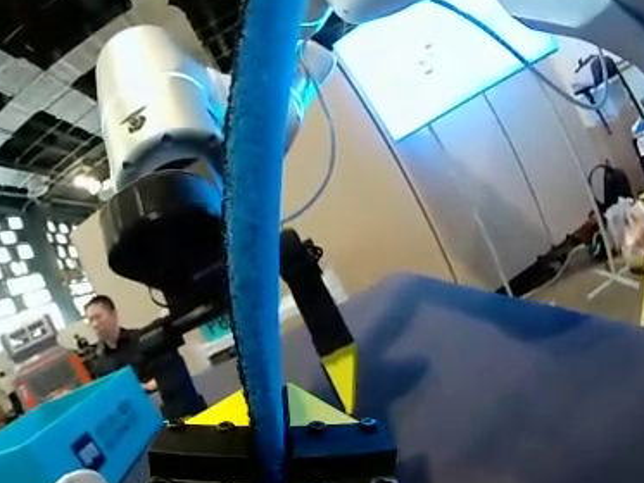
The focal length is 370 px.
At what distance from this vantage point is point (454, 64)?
1586mm

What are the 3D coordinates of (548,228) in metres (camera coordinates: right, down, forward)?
(1.581, -0.093, 2.188)

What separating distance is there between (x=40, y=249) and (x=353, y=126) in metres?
6.72

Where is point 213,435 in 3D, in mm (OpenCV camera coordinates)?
(-23, 42, 69)

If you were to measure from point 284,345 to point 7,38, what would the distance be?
17.148ft

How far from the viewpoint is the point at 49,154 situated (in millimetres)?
5367

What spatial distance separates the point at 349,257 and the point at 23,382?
317.7cm

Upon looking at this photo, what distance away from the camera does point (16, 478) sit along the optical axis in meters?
0.27

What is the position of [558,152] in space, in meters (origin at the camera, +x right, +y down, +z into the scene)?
(1.686, -0.616, 2.127)

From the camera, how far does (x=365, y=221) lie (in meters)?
2.11

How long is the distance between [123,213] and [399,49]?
1.88m

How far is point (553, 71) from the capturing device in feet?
6.95

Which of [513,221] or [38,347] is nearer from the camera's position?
[513,221]

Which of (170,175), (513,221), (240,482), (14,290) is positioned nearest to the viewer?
(240,482)

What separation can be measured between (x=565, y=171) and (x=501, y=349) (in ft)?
8.00

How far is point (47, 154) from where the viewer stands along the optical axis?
534.1cm

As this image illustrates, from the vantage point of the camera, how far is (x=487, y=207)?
84.95 inches

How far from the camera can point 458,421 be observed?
0.28 metres

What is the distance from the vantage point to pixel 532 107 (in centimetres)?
209.3

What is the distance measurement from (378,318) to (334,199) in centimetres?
146.3

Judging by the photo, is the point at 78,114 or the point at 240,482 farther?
the point at 78,114

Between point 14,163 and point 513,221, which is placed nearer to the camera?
point 513,221

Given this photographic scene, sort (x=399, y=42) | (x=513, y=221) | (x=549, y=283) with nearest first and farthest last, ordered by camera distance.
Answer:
(x=399, y=42), (x=549, y=283), (x=513, y=221)
